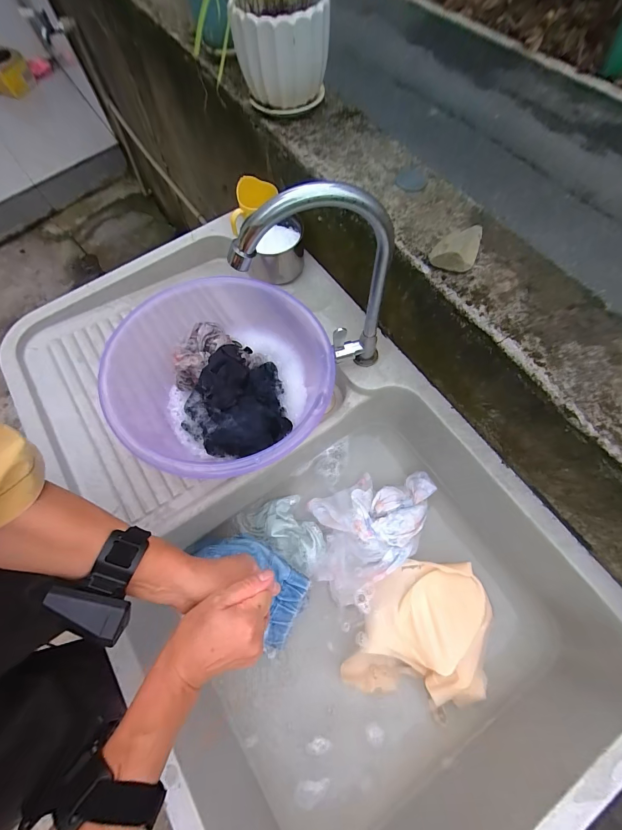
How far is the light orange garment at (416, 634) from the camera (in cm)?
52.1
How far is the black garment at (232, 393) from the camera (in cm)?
48.6
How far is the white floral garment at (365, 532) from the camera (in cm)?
57.4
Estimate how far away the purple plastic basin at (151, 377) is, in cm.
51.9
